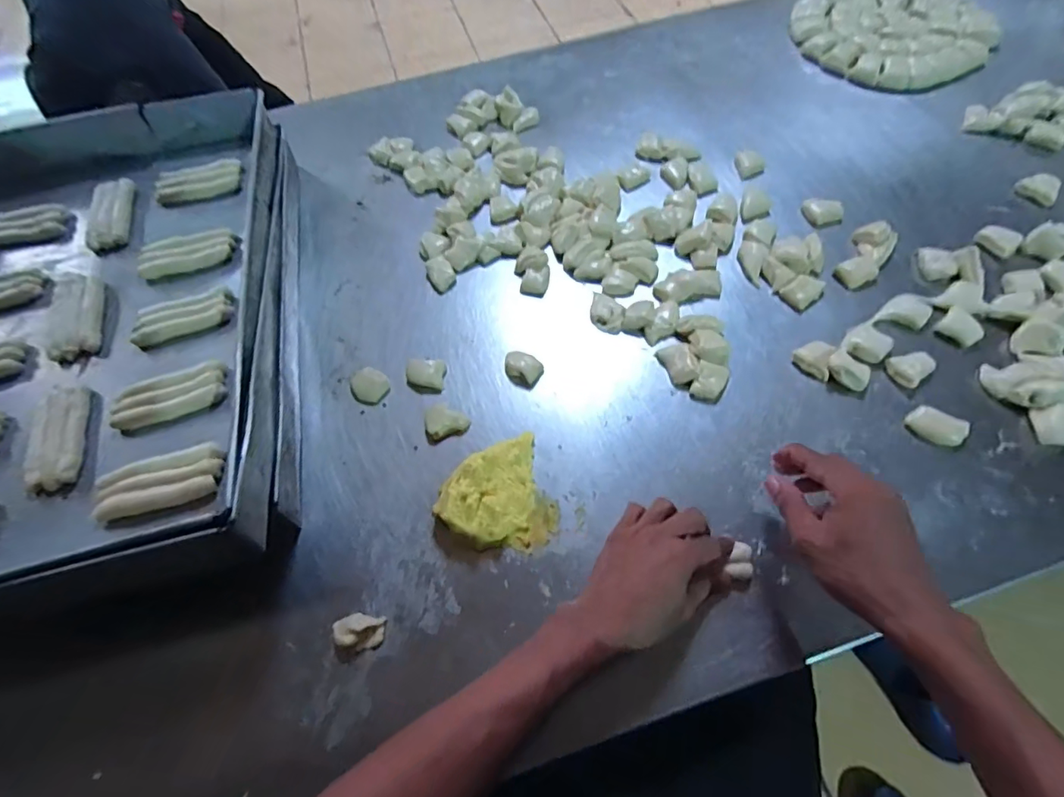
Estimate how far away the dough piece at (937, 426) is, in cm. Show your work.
Endpoints: (906, 415), (966, 439)
Physical size ≈ 6.4 cm
Apparent size = √((966 - 906)² + (439 - 415)²) = 65 px
Focal length ≈ 520 px
Depth = focal length × physical size / apparent size = 520 × 6.4 / 65 = 51.2 cm
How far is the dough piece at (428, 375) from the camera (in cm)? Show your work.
Endpoints: (405, 374), (446, 374)
Physical size ≈ 4.6 cm
Apparent size = 446 - 405 = 41 px
Depth = focal length × physical size / apparent size = 520 × 4.6 / 41 = 58.3 cm
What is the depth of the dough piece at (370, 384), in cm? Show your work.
Endpoints: (350, 386), (390, 386)
Physical size ≈ 4.5 cm
Apparent size = 390 - 350 = 40 px
Depth = focal length × physical size / apparent size = 520 × 4.5 / 40 = 58.5 cm
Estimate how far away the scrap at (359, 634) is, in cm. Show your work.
Endpoints: (332, 632), (385, 632)
Physical size ≈ 4.6 cm
Apparent size = 385 - 332 = 53 px
Depth = focal length × physical size / apparent size = 520 × 4.6 / 53 = 45.1 cm
